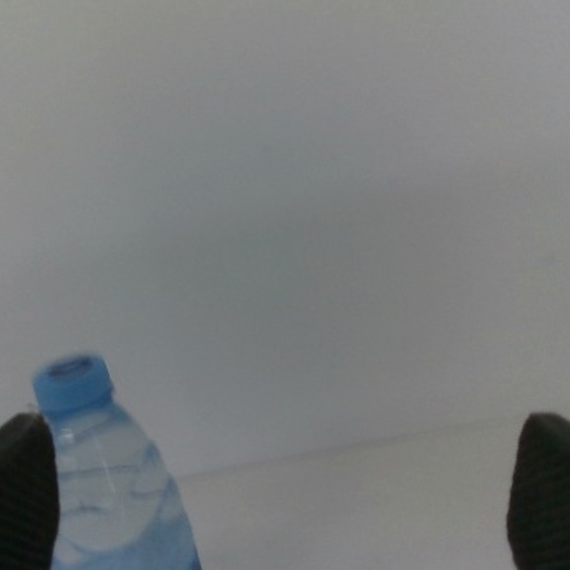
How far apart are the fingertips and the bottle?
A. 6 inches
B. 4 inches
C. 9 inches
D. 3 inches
C
